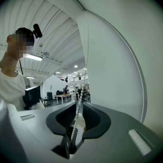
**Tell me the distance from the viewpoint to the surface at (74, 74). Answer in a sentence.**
The surface at (74, 74) sits 412 centimeters from the camera.

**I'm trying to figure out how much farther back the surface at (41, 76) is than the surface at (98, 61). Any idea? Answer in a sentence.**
The range offset of the surface at (41, 76) beyond the surface at (98, 61) is 306 centimeters.

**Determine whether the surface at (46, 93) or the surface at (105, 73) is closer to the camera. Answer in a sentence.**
Weighing the surface at (46, 93) against the surface at (105, 73) for camera distance, the nearer is the surface at (105, 73).

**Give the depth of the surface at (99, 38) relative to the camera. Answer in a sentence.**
The camera depth at the surface at (99, 38) is 18 centimeters.

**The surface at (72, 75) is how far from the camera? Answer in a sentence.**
From where the picture was taken, the surface at (72, 75) is about 416 centimeters away.

